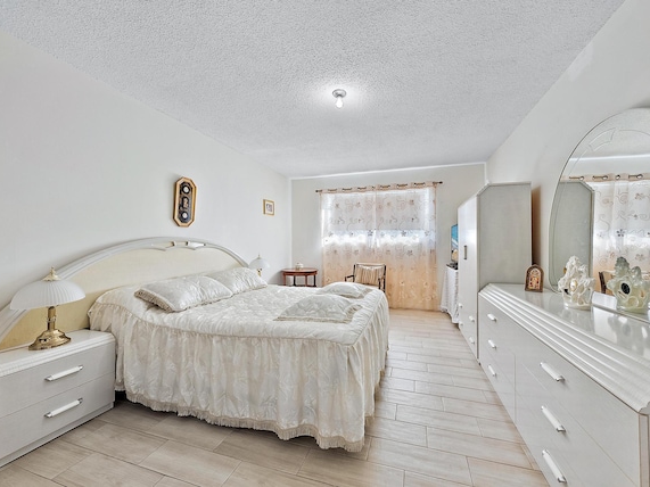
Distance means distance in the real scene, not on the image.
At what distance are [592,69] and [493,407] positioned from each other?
2.45 metres

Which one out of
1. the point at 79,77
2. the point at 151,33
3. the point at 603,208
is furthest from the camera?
the point at 79,77

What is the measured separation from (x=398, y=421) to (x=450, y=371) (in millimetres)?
942

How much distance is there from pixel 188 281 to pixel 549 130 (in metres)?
3.51

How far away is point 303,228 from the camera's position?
562 cm

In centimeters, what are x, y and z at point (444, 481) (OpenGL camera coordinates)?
(63, -124, -135)

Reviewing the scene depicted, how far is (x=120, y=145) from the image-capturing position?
2.54 m

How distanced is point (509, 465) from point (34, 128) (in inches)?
146

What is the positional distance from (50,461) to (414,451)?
211 centimetres

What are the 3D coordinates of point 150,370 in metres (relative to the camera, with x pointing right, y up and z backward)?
(-1.27, -0.93, -2.06)

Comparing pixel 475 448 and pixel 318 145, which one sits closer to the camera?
pixel 475 448

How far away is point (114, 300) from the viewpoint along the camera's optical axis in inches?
87.8

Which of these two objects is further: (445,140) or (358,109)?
(445,140)

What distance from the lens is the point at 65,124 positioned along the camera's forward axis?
2.17 metres

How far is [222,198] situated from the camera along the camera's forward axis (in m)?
3.73

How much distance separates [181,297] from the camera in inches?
90.0

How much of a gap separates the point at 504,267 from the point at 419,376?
130cm

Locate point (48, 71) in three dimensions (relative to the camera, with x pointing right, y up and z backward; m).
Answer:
(-1.99, 1.25, -2.07)

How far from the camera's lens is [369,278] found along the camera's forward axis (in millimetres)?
4643

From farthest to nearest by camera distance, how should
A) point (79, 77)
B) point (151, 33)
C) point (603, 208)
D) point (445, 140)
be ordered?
point (445, 140) → point (79, 77) → point (151, 33) → point (603, 208)

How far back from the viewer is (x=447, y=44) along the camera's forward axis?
69.4 inches

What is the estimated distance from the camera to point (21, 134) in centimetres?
195

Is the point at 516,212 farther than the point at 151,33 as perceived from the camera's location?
Yes
